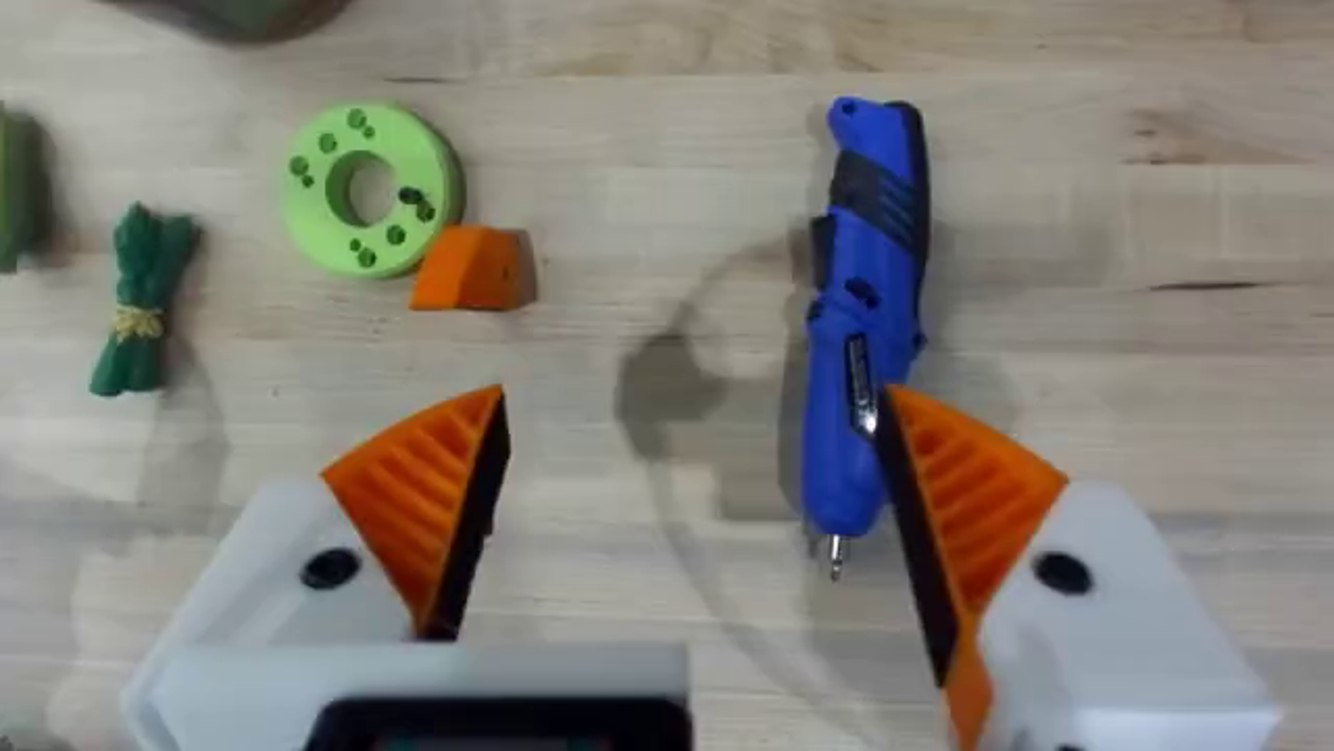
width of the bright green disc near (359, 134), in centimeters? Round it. I'd say 9 centimeters.
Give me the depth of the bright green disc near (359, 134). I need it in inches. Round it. I'd estimate 15 inches.
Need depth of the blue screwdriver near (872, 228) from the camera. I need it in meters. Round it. 0.34 meters or so.
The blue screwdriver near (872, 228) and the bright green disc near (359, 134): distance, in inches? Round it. My estimate is 10 inches.
